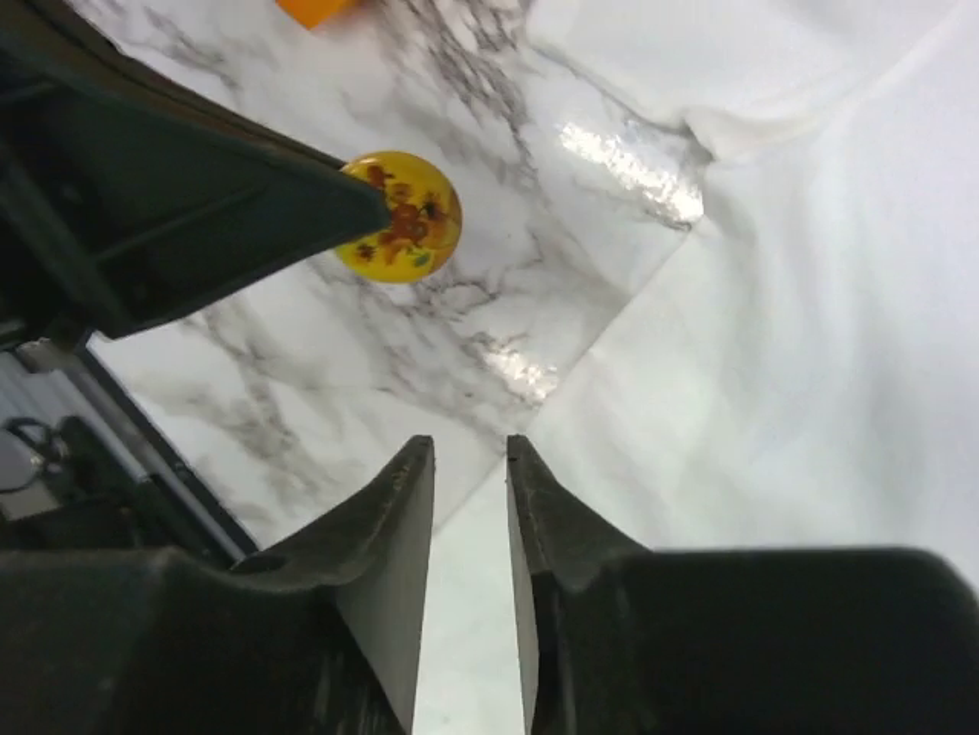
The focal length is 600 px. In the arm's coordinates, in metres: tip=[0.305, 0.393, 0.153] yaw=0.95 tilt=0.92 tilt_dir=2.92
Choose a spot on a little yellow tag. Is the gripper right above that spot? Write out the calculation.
Little yellow tag: pixel (419, 241)
Going straight down, the gripper lands at: (612, 403)
Offset right in the image ~ -0.035 m
Offset up in the image ~ 0.060 m
Image right, in the arm's axes = (cos(yaw), sin(yaw)) = (cos(0.95), sin(0.95)) = (0.582, 0.813)
Image up, in the arm's axes = (-sin(yaw), cos(yaw)) = (-0.813, 0.582)
Move = offset right * image right + offset up * image up = -0.035 * (0.582, 0.813) + 0.060 * (-0.813, 0.582) = (-0.069, 0.006) m
Goal = tip + move = (0.305, 0.393) + (-0.069, 0.006) = (0.236, 0.399) m
Length of the move = sqrt((-0.069)**2 + 0.006**2) = 0.069 m
Lined up (within 0.02 m)? 0.069 >= 0.02, so no
